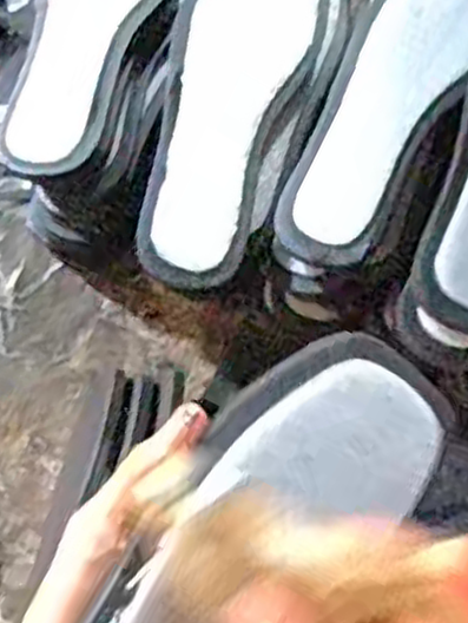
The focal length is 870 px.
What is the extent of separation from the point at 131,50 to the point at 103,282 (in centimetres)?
19.1

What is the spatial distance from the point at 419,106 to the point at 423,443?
254mm

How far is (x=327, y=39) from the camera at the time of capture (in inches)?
22.28

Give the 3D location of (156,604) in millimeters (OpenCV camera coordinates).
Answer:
(-27, 103, 301)

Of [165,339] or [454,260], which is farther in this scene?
[165,339]

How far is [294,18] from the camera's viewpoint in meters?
0.554

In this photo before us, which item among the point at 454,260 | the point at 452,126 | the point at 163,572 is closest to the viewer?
the point at 163,572

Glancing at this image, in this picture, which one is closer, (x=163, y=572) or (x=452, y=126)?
(x=163, y=572)

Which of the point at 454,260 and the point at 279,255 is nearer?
the point at 454,260

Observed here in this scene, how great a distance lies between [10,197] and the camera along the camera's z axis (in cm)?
72.9

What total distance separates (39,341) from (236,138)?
23.6 centimetres

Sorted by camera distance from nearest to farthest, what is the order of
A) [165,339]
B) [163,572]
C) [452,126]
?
[163,572]
[452,126]
[165,339]

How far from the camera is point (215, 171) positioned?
529 mm

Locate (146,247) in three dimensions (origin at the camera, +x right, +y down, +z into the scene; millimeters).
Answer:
(-52, -38, 518)

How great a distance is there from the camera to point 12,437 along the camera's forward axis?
630 mm

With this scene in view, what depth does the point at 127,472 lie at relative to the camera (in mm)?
321

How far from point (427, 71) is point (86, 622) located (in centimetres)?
38.3

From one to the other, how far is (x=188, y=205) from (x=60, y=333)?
0.632 ft

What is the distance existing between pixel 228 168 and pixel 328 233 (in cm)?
7.4

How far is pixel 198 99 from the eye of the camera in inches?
21.05

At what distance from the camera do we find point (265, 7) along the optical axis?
1.809 feet

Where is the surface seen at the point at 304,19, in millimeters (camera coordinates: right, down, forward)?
(45, -186, 556)

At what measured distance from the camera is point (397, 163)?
0.519m
